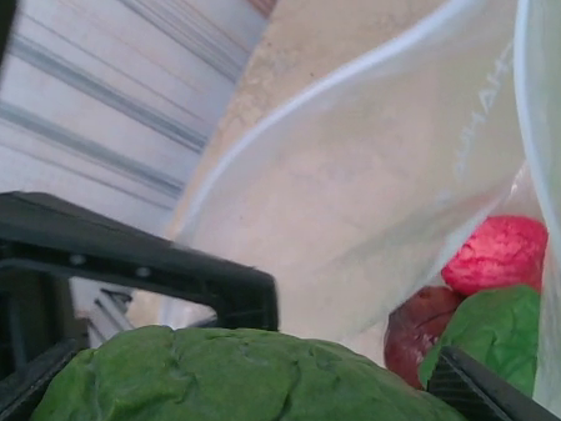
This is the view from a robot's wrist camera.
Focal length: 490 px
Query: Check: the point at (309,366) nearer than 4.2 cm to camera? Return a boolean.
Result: false
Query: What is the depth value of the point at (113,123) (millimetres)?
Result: Depth: 617 mm.
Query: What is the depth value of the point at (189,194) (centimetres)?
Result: Maybe 64.5 cm.
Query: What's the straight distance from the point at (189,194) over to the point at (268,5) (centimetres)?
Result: Roughly 30.3 cm.
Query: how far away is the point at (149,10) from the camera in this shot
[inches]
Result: 23.5 in.
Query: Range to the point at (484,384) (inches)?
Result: Approximately 3.4 in.
